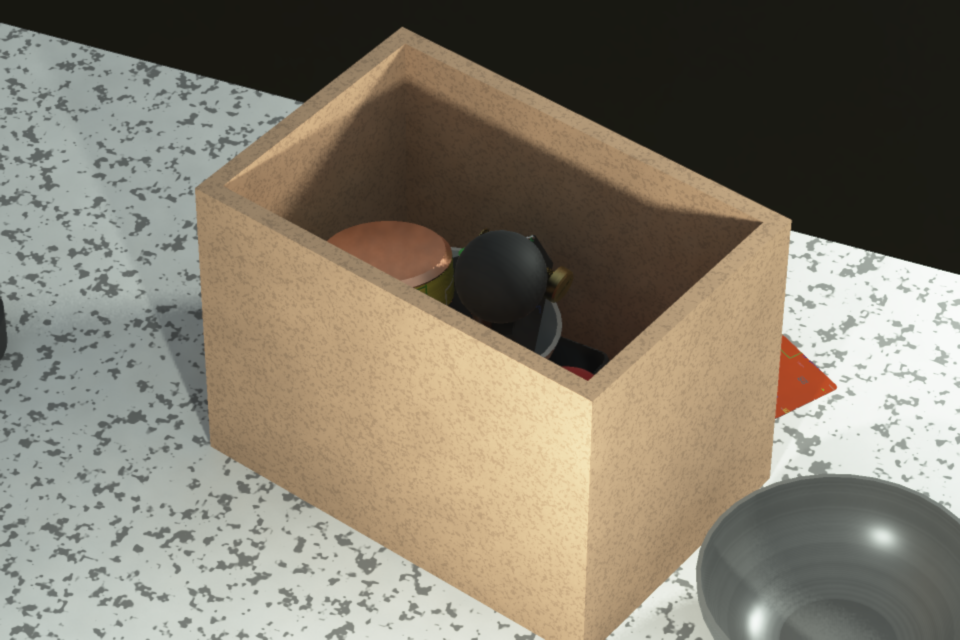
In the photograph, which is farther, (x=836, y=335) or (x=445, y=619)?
(x=836, y=335)

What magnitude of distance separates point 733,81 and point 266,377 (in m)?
0.77

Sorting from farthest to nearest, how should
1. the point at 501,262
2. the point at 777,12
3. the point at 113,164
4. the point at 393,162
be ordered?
the point at 777,12 > the point at 113,164 > the point at 393,162 > the point at 501,262

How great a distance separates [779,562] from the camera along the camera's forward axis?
7.605 ft

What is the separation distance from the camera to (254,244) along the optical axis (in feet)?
7.41

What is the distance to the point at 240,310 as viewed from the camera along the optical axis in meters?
2.31

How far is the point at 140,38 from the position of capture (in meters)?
3.21

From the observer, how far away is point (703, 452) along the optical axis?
7.514 ft

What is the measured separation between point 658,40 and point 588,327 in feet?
2.05

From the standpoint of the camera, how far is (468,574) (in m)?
2.31

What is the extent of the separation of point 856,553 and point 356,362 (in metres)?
0.34

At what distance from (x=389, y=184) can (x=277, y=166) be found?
0.14 m

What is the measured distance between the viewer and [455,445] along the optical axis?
223.9 cm

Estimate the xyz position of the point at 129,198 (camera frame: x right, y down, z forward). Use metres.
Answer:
(-0.243, -0.084, 2.592)

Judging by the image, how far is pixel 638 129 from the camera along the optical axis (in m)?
3.06

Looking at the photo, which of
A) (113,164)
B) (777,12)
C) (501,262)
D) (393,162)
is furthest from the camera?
(777,12)

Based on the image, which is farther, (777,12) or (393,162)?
(777,12)

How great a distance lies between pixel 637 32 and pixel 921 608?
815 mm

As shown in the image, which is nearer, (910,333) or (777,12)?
(910,333)

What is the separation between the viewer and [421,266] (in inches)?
90.07

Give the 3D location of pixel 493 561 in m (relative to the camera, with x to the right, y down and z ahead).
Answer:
(0.008, 0.147, 2.281)

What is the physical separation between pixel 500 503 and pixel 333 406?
13.0cm

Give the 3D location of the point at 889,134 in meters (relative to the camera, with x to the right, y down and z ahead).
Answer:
(0.324, -0.147, 2.958)
